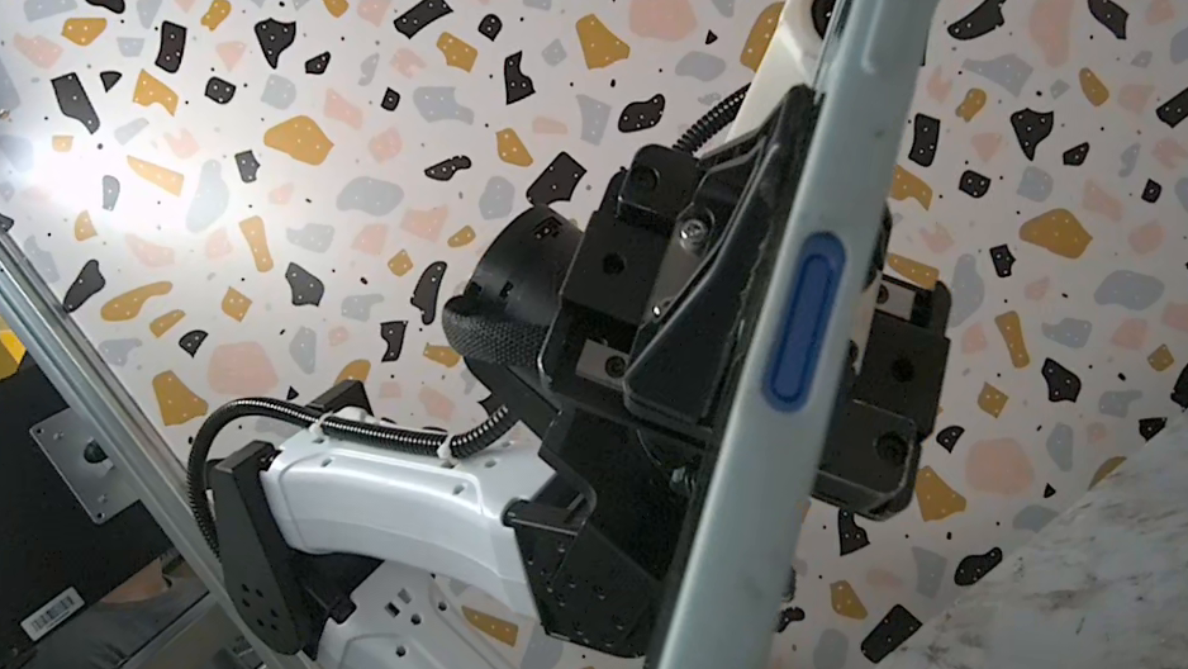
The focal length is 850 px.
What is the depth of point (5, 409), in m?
0.852
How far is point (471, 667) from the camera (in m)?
0.483
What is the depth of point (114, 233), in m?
0.792
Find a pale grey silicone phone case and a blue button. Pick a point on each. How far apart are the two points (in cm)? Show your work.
Pale grey silicone phone case: pixel (721, 626), depth ≈ 8.9 cm
Blue button: pixel (797, 356), depth ≈ 9.8 cm
Offset in the image plane ≈ 2.7 cm
Depth offset = 9.8 - 8.9 = 0.9 cm
Total distance = √(offset in the image plane² + depth offset²) = √(2.7² + 0.9²) = 2.8 cm
